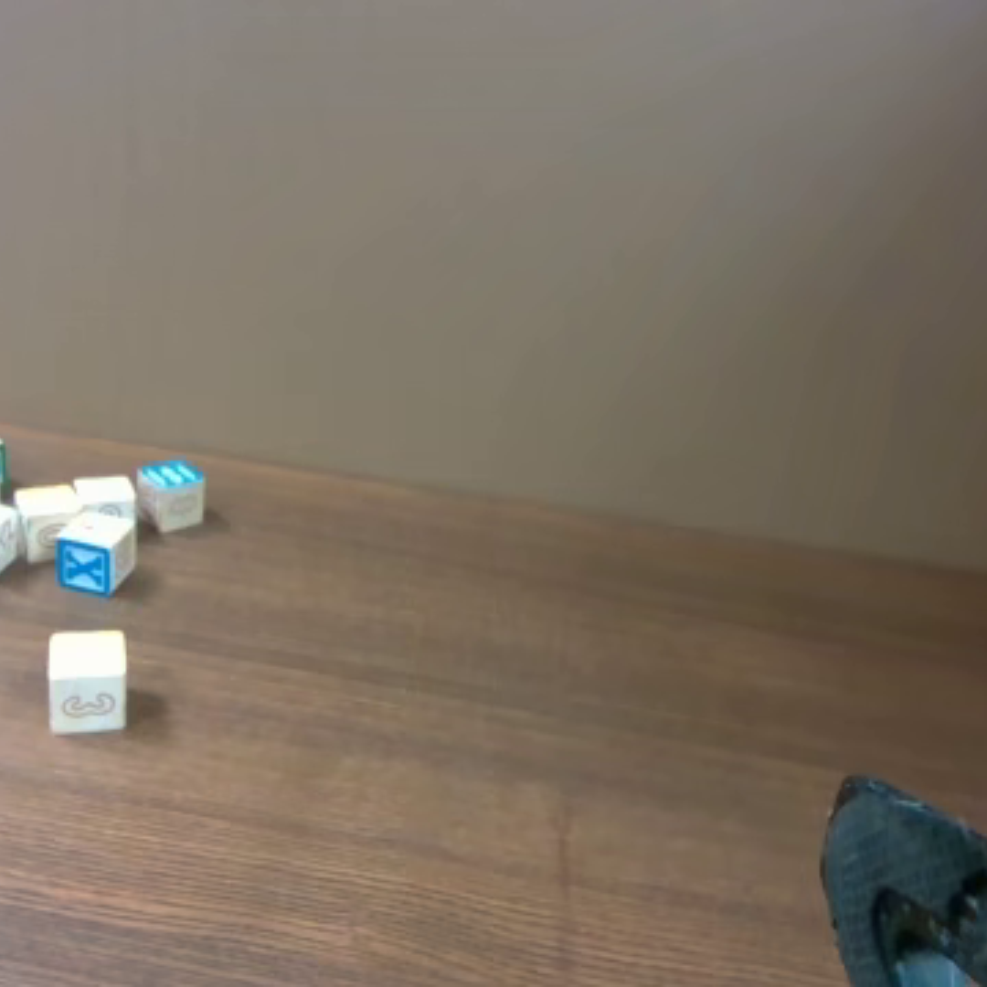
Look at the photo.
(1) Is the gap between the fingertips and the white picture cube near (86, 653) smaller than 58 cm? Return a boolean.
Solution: true
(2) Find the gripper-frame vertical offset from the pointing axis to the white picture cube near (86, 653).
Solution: 14.3 cm down
